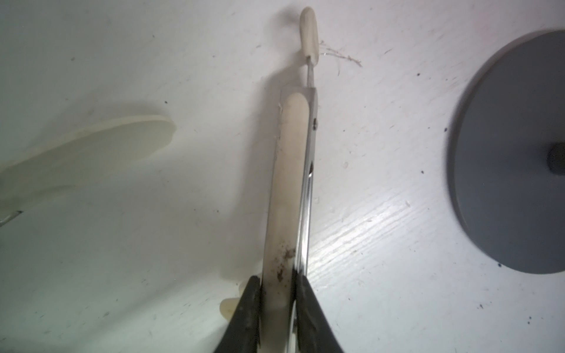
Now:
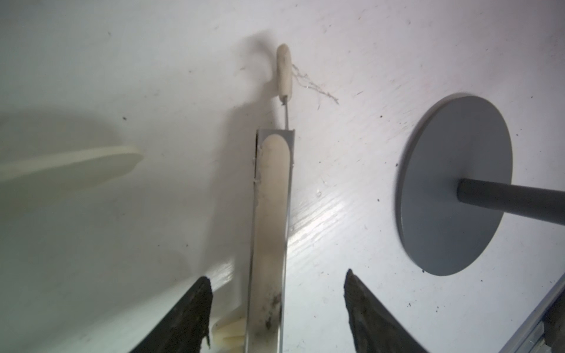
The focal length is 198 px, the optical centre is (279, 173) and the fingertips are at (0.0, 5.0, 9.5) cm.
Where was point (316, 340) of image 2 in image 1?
[352, 326]
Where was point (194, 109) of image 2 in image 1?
[219, 88]
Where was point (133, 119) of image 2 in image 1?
[172, 102]
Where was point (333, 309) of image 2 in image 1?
[373, 294]
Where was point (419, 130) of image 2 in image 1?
[476, 83]
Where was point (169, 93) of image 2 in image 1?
[199, 77]
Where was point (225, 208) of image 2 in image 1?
[251, 178]
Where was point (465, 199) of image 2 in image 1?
[560, 170]
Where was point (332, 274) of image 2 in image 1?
[367, 253]
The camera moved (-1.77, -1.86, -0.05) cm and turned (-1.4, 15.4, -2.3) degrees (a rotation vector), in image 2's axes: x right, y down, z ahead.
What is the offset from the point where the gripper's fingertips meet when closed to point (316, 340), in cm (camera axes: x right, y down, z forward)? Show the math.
Same point in image 1: (352, 326)
Lens distortion: small
Corrected for the turn = (352, 326) rotated by (1.4, -15.4, 2.3) degrees = (289, 312)
Shift in y = 312 - 340 = -28 px
Pixels from centre = 312 - 173 = 139 px
Depth = (focal length * move down - pixels from centre * move ahead) / shift = (198 * (-1.86) - 139 * (-0.05)) / (-28) = (-368.28 - (-6.95)) / (-28) = -361.33 / (-28) = 12.9 cm
Right of the camera ≈ 2.4 cm
Down from the camera ≈ 10.2 cm
From the fingertips = (right, down, depth) - fingertips = (2.4, 10.2, 12.9) - (0.0, 5.0, 9.5) = (2.4, 5.2, 3.4) cm
Between the fingers? no
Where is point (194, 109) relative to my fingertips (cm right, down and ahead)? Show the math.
Same point in image 1: (219, 88)
Lens distortion: small
Corrected for the turn = (219, 88) rotated by (1.4, -15.4, 2.3) degrees = (157, 67)
Shift in y = 67 - 109 = -42 px
Pixels from centre = 67 - 173 = -106 px
Depth = (focal length * move down - pixels from centre * move ahead) / shift = (198 * (-1.86) - (-106) * (-0.05)) / (-42) = (-368.28 - 5.3) / (-42) = -373.58 / (-42) = 8.9 cm
Right of the camera ≈ -3.8 cm
Down from the camera ≈ -2.7 cm
From the fingertips = (right, down, depth) - fingertips = (-3.8, -2.7, 8.9) - (0.0, 5.0, 9.5) = (-3.8, -7.7, -0.6) cm
Between the fingers? no
